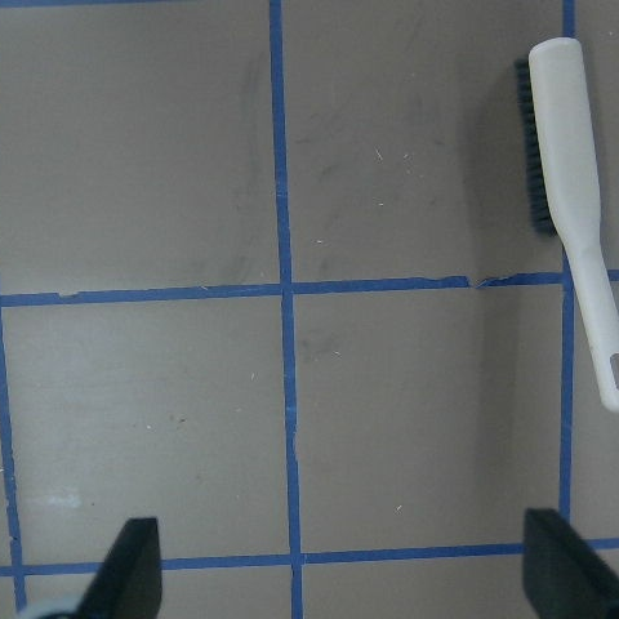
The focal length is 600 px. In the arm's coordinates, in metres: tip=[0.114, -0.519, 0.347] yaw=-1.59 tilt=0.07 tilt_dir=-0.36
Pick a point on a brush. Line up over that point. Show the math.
Brush: pixel (564, 183)
Spot straight below the gripper: (302, 362)
Offset right in the picture ≈ 0.197 m
Offset up in the picture ≈ 0.136 m
Picture right, in the arm's axes = (cos(yaw), sin(yaw)) = (cos(-1.59), sin(-1.59)) = (-0.019, -1.000)
Picture up, in the arm's axes = (-sin(yaw), cos(yaw)) = (1.000, -0.019)
Move = offset right * picture right + offset up * picture up = 0.197 * (-0.019, -1.000) + 0.136 * (1.000, -0.019) = (0.132, -0.200) m
Target = tip + move = (0.114, -0.519) + (0.132, -0.200) = (0.246, -0.719) m
Distance to move = sqrt(0.132^2 + (-0.200)^2) = 0.240 m
Lined up to begin with (within 0.02 m)? 0.240 >= 0.02, so no
